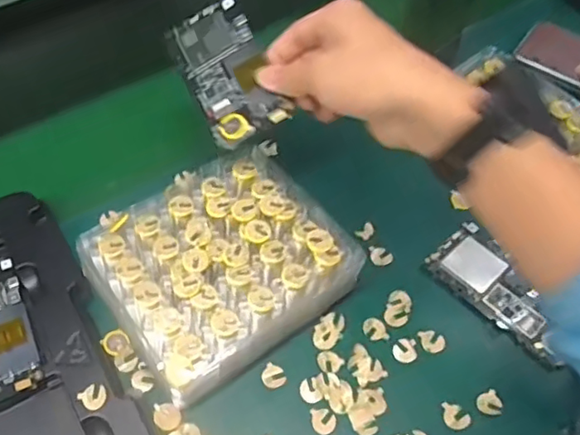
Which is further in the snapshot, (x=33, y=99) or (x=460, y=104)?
(x=33, y=99)

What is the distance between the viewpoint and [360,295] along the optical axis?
1.575ft

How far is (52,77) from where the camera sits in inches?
29.17

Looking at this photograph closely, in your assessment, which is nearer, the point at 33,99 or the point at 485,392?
the point at 485,392

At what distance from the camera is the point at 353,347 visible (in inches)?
17.80

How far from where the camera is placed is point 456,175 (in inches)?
14.63

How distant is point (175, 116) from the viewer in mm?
616

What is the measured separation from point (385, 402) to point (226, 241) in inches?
6.53

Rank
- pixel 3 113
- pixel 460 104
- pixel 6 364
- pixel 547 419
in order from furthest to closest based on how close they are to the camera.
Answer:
pixel 3 113
pixel 547 419
pixel 6 364
pixel 460 104

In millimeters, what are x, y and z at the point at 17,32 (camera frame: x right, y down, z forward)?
(-350, -238, 706)

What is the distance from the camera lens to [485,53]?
24.39 inches

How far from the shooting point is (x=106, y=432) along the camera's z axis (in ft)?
1.25

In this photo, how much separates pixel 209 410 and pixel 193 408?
12 millimetres

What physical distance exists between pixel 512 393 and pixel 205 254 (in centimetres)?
24.9

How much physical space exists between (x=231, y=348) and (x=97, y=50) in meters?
0.53

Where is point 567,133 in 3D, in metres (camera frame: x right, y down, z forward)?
(0.251, -0.076, 0.563)

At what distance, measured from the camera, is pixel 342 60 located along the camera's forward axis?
1.256 ft

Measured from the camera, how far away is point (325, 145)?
0.59 m

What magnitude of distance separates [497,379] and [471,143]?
0.20 metres

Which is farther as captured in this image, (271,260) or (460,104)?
(271,260)

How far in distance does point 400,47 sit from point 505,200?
11.3cm

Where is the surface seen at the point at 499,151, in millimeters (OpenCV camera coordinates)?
(119, -38, 350)

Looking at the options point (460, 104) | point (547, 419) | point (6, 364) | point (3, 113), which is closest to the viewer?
point (460, 104)
